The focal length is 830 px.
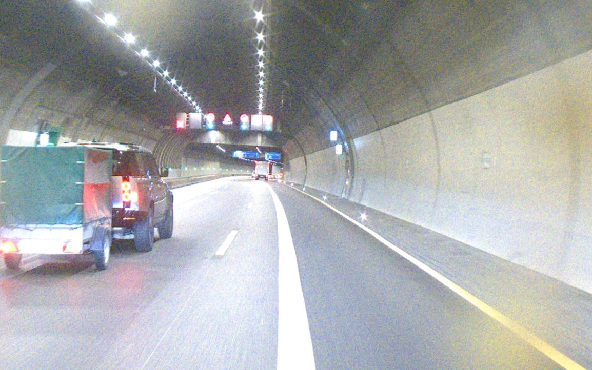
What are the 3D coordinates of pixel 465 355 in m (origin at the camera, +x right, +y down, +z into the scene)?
(1.44, 1.38, 7.06)

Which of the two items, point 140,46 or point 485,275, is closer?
point 485,275

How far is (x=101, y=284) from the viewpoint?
35.4 ft

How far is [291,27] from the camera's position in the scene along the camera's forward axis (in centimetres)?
3207

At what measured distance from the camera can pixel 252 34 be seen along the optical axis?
3864 cm

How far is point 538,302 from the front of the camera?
9735mm

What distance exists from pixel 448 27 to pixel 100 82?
34.9m

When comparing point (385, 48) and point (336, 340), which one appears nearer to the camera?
point (336, 340)

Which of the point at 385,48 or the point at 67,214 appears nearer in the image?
the point at 67,214

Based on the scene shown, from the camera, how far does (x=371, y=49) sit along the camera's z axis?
24.3 metres

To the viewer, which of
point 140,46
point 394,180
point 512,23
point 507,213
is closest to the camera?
point 512,23

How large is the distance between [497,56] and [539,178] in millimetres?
2199

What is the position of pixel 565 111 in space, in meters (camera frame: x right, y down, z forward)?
(3.95, -1.03, 12.11)

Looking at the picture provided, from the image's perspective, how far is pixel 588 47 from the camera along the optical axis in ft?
34.7

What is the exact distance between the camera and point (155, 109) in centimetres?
6929

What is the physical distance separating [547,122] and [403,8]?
6.09 metres

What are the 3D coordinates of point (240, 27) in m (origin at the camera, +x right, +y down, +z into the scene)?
(-2.52, -6.85, 37.69)

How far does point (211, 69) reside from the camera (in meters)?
57.1

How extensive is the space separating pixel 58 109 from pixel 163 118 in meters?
34.7

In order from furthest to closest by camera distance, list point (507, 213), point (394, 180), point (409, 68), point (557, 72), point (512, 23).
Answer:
point (394, 180) > point (409, 68) > point (507, 213) > point (512, 23) > point (557, 72)

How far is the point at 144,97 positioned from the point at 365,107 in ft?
107

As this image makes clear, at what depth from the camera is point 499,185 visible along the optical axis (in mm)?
15965

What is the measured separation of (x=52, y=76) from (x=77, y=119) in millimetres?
11169
